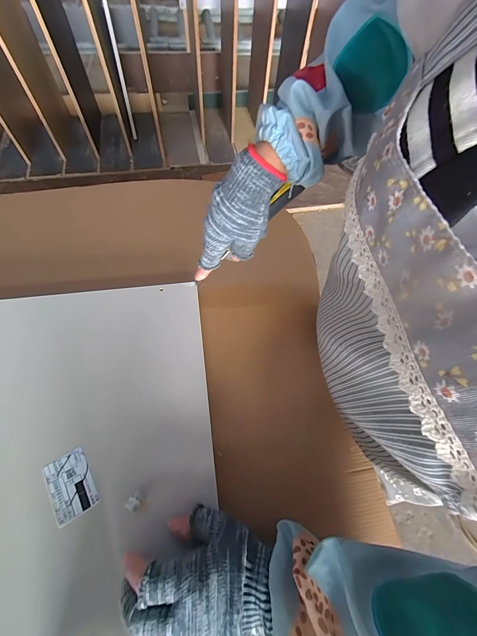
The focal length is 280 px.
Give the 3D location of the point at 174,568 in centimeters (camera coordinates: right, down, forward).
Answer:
(-5.0, 19.7, 22.0)

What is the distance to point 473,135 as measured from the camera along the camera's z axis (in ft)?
0.386

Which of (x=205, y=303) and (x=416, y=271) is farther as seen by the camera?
(x=205, y=303)

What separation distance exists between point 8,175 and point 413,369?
216.6 cm

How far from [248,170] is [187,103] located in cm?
238.3

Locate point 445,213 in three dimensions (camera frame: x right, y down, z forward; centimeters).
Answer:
(8.5, -4.3, 11.5)

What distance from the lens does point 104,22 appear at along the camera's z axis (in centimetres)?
151.8

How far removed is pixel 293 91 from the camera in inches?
10.05

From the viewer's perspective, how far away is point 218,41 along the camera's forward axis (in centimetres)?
192.8

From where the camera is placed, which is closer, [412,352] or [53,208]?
[412,352]

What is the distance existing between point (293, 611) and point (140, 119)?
2.506 m

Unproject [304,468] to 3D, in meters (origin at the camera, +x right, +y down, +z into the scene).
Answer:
(0.074, 0.169, 0.314)

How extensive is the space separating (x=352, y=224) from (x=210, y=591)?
28.5 centimetres

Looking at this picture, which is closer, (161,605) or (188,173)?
(161,605)

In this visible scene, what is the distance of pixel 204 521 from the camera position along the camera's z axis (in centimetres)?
25.5

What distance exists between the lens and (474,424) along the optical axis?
108mm

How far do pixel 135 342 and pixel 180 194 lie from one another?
1.337 ft

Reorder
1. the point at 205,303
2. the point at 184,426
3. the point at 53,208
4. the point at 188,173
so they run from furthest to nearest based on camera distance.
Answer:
the point at 188,173 > the point at 53,208 > the point at 205,303 > the point at 184,426

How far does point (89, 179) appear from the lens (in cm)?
167.4

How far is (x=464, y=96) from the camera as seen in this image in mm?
124

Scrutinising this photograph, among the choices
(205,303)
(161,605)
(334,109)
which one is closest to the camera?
(161,605)

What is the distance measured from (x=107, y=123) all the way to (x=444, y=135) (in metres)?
2.321

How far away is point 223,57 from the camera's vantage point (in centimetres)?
181.7
